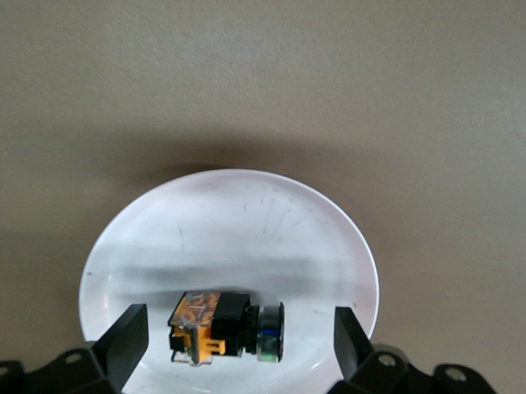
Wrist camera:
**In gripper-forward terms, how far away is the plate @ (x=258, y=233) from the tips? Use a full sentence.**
The fingertips would draw even with the plate @ (x=258, y=233) after a forward move of 44 millimeters.

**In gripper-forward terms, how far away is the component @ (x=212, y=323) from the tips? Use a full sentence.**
The fingertips would draw even with the component @ (x=212, y=323) after a forward move of 18 millimeters.

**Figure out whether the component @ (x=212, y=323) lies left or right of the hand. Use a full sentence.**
The lateral correction needed for the component @ (x=212, y=323) is to the left.

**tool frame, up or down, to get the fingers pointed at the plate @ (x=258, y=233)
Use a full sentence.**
In gripper coordinates, pointing straight at the plate @ (x=258, y=233) requires the gripper to move up.

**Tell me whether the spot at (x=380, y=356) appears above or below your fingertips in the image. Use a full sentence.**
The spot at (x=380, y=356) appears below the fingertips in the image.

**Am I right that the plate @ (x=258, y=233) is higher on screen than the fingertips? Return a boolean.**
True.

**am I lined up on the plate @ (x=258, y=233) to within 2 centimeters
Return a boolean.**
False

